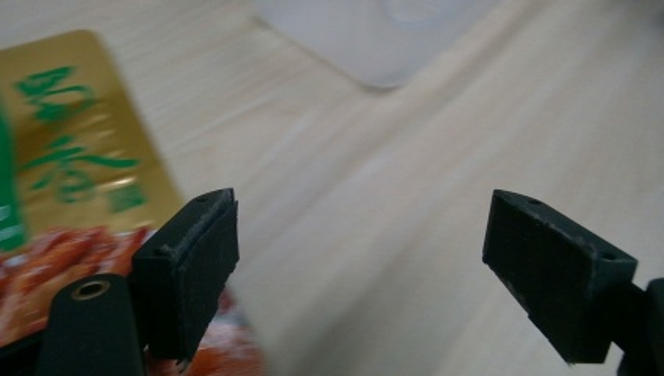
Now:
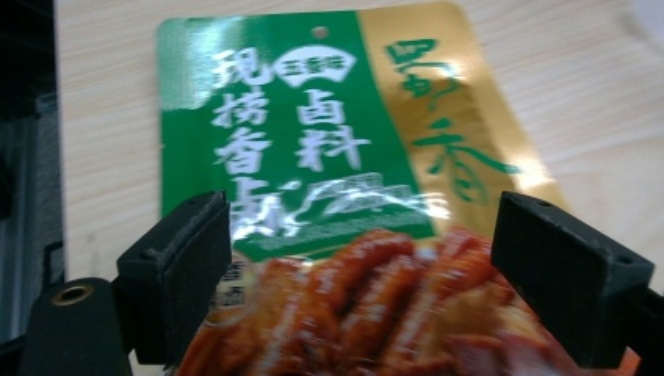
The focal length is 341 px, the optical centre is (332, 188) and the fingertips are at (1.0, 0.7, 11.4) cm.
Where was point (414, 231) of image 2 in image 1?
[5, 245]
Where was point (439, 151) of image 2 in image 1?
[51, 166]
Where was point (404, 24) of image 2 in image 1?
[37, 58]
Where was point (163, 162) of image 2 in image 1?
out of view
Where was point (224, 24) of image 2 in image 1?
out of view
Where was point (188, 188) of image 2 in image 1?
out of view
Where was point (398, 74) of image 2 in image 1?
[30, 106]
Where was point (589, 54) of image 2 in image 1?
[223, 49]
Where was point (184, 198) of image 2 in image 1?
out of view
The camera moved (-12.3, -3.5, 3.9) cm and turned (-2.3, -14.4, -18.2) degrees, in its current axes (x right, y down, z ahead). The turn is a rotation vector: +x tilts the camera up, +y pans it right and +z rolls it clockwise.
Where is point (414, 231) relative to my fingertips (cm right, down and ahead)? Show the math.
In image 1: (5, 245)
Lens distortion: small
Without the rotation = (5, 245) rotated by (2.3, 14.4, 18.2) degrees = (140, 148)
Disparity in x = 140 − 414 = -274 px
Pixels from centre = 140 − 332 = -192 px
Depth = (focal length × move right − pixels from centre × move ahead) ÷ disparity = (341 × (-12.3) − (-192) × 3.9) ÷ (-274) = (-4194.3 − (-748.8)) ÷ (-274) = -3445.5 ÷ (-274) = 12.6 cm
Right of the camera = (x − centre x) × depth ÷ focal length = (414 − 332) × 12.6 ÷ 341 = 3.0 cm
Down from the camera = (y − centre y) × depth ÷ focal length = (231 − 188) × 12.6 ÷ 341 = 1.6 cm
From the fingertips = (right, down, depth) − fingertips = (3.0, 1.6, 12.6) − (1.0, 0.7, 11.4) = (2.0, 0.9, 1.2) cm
Between the fingers? maybe
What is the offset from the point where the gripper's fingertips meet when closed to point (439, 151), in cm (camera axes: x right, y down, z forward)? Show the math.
In image 1: (51, 166)
Lens distortion: small
Without the rotation = (51, 166) rotated by (2.3, 14.4, 18.2) degrees = (189, 94)
Disparity in x = 189 − 439 = -250 px
Pixels from centre = 189 − 332 = -143 px
Depth = (focal length × move right − pixels from centre × move ahead) ÷ disparity = (341 × (-12.3) − (-143) × 3.9) ÷ (-250) = (-4194.3 − (-557.7)) ÷ (-250) = -3636.6 ÷ (-250) = 14.5 cm
Right of the camera = (x − centre x) × depth ÷ focal length = (439 − 332) × 14.5 ÷ 341 = 4.5 cm
Down from the camera = (y − centre y) × depth ÷ focal length = (151 − 188) × 14.5 ÷ 341 = -1.6 cm
From the fingertips = (right, down, depth) − fingertips = (4.5, -1.6, 14.5) − (1.0, 0.7, 11.4) = (3.5, -2.3, 3.1) cm
Between the fingers? no
